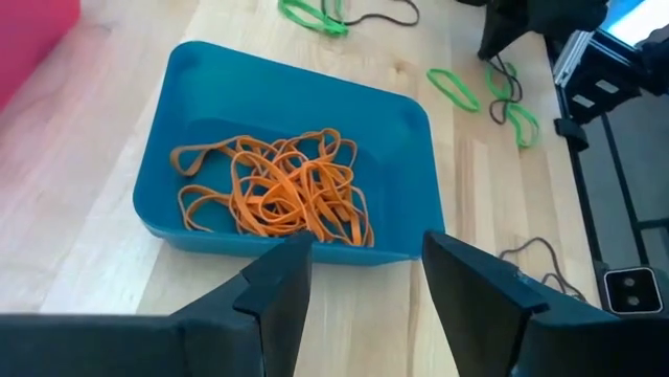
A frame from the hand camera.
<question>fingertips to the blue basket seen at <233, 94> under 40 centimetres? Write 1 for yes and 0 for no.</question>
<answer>1</answer>
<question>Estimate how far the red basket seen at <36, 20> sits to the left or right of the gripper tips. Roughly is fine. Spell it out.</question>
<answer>twenty centimetres to the left</answer>
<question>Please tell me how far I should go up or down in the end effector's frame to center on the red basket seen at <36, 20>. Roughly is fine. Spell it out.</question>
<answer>nine centimetres up</answer>
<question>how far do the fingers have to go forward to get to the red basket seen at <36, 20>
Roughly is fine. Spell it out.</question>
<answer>fourteen centimetres</answer>
